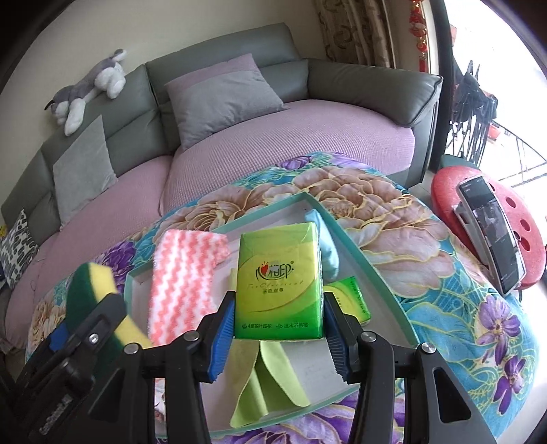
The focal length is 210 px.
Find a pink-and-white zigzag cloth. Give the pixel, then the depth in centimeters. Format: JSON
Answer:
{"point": [185, 277], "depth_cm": 22}
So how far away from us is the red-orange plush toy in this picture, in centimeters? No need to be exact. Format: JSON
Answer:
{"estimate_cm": null}
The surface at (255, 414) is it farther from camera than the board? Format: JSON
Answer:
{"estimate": null}
